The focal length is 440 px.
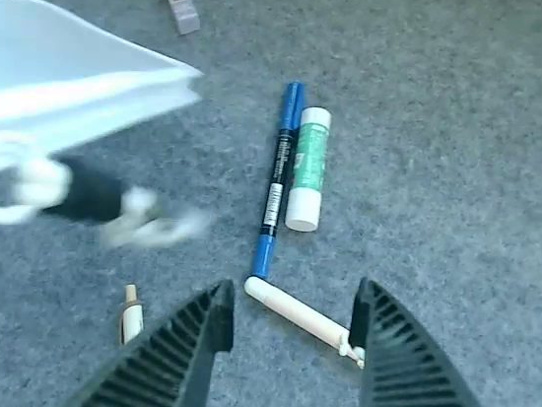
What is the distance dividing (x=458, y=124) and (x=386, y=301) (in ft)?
0.757

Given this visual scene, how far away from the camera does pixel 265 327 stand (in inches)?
10.00

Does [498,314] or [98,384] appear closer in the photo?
[98,384]

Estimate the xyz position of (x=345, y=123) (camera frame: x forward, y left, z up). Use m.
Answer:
(0.308, -0.052, 0.055)

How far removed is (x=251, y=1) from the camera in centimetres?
35.5

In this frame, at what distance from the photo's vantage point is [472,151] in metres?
0.299

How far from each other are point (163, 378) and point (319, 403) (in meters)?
0.172

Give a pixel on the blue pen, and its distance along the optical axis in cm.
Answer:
(278,188), 28.1 cm

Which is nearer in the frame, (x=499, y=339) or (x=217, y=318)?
(x=217, y=318)

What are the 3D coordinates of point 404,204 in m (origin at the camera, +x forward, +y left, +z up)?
(0.285, -0.085, -0.001)

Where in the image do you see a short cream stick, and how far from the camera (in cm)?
(299,317), 24.7 cm

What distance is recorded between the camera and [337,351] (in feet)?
0.816

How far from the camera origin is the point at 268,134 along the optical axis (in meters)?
0.305

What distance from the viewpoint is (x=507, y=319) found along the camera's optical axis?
0.255 m

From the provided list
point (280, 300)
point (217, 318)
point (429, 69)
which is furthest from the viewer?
point (429, 69)

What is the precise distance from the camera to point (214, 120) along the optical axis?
309mm

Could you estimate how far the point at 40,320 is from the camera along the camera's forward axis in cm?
25.7

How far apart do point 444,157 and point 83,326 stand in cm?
24.9

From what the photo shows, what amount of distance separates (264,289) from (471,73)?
220 millimetres
